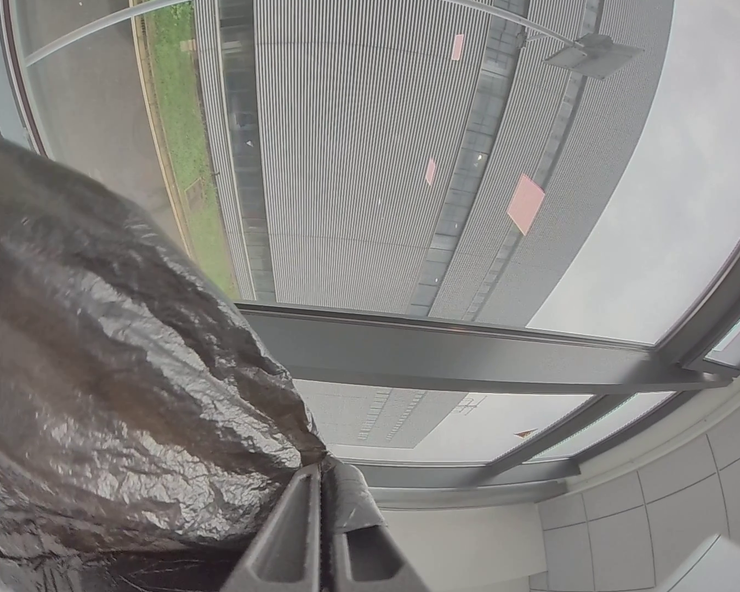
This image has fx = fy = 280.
**Question:** How much distance separates the camera from the spot at x=320, y=64? Roughly is fine.
**Answer:** 0.37 metres.

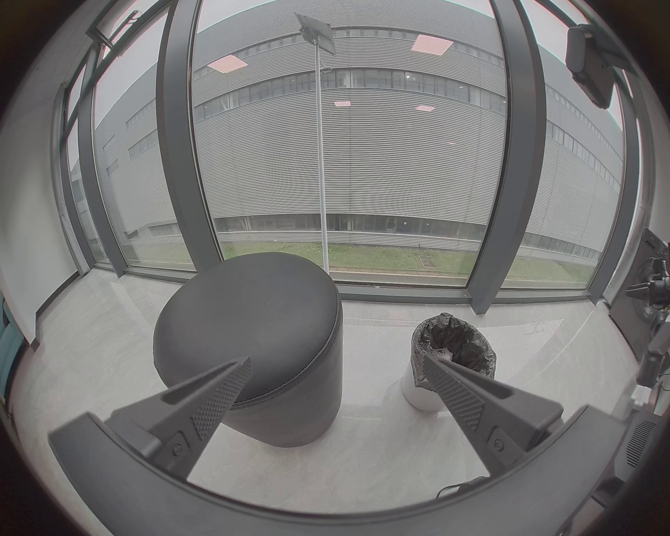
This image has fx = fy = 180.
**Question:** How much distance separates the camera from the spot at x=433, y=117? Roughly is fine.
**Answer:** 0.51 metres.

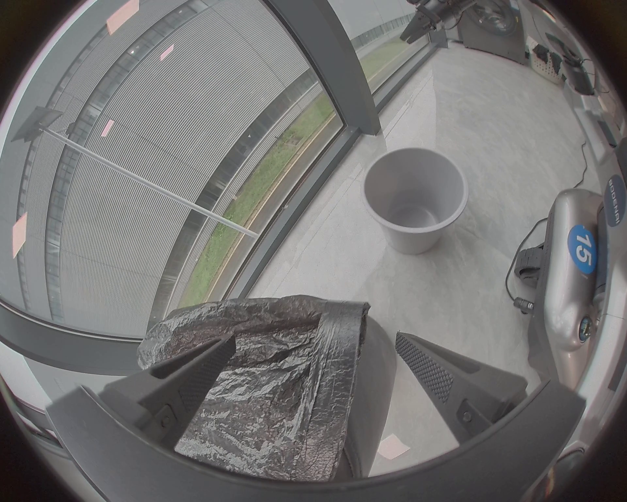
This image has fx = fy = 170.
**Question:** How much distance separates the camera from the spot at x=318, y=264? Roughly is fine.
**Answer:** 0.64 metres.

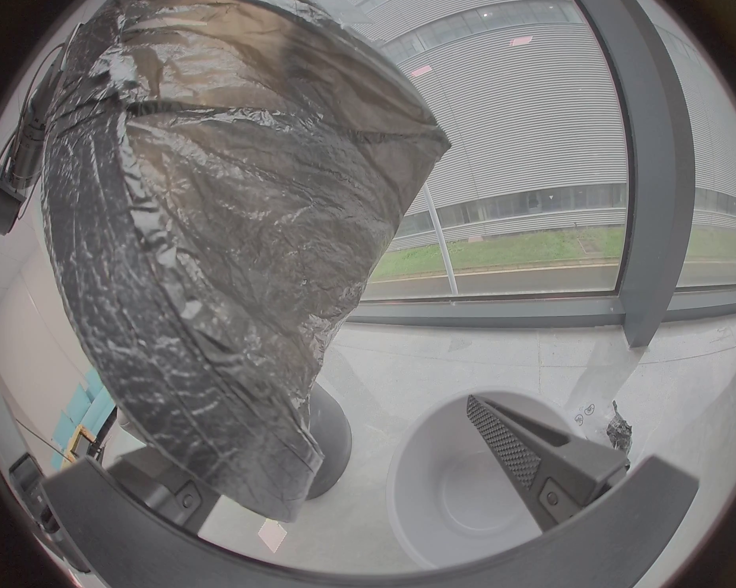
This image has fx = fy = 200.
**Question:** How much distance separates the camera from the spot at x=440, y=301? Roughly is fine.
**Answer:** 0.69 metres.

